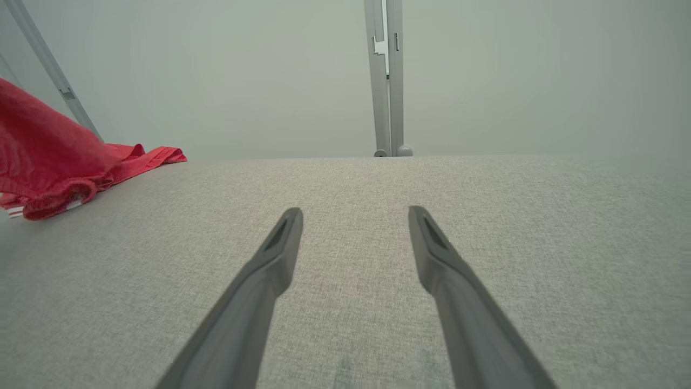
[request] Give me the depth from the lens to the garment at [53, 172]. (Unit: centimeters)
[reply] about 33.6 cm
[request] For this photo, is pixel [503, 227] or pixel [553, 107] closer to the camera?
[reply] pixel [503, 227]
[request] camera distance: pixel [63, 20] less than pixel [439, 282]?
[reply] nope
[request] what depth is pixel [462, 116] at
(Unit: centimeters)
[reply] about 63.3 cm
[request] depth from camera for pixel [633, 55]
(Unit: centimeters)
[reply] about 48.7 cm
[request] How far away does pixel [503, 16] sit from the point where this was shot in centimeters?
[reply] about 50.9 cm
